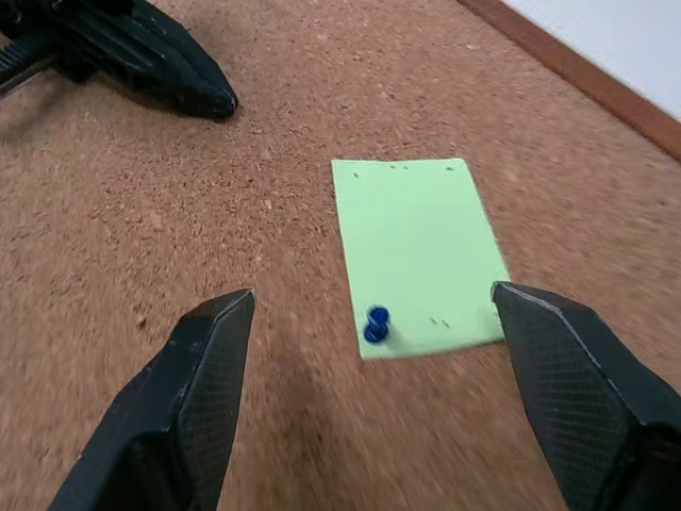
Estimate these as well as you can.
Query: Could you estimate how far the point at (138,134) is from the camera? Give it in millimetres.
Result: Roughly 173 millimetres
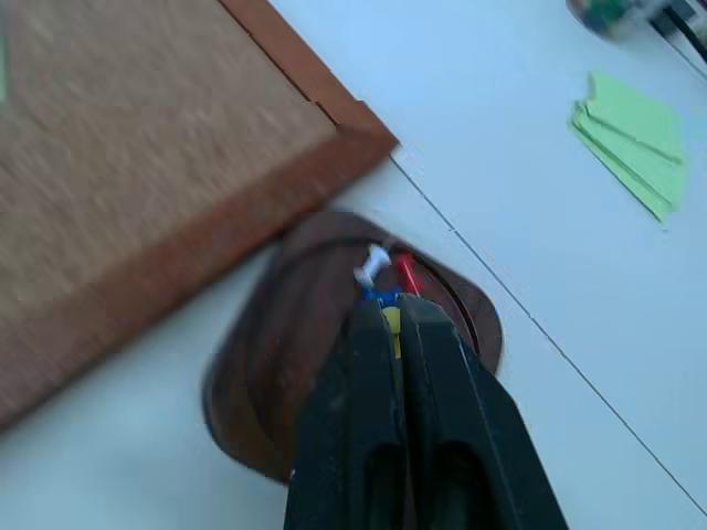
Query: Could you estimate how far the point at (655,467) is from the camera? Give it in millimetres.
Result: Roughly 185 millimetres
